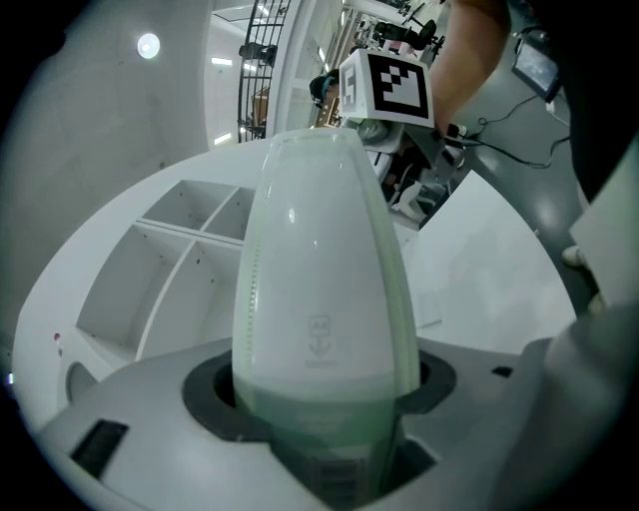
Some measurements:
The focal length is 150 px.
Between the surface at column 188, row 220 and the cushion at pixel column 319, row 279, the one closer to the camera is the cushion at pixel column 319, row 279.
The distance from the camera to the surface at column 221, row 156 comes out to 117.3 cm.
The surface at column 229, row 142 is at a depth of 343.4 cm.
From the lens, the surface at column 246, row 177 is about 101.2 cm away.
